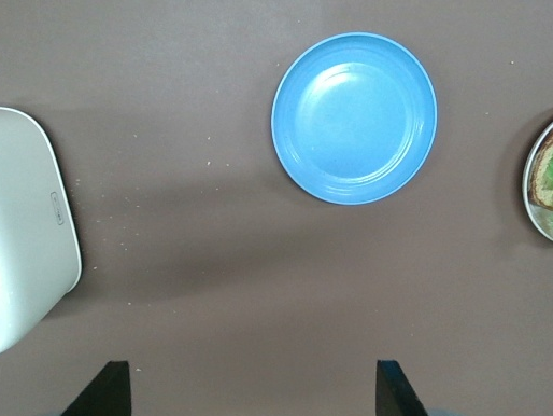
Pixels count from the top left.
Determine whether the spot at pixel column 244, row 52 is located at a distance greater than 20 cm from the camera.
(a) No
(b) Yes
(b)
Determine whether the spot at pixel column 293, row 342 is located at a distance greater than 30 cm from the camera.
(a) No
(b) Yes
(b)
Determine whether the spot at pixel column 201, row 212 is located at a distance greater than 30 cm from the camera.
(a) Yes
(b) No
(a)
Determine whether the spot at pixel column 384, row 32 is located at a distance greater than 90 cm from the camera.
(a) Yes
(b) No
(b)
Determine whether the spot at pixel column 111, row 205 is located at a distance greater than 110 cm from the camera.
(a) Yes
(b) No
(b)
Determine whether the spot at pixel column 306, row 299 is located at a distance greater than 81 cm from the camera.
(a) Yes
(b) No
(b)
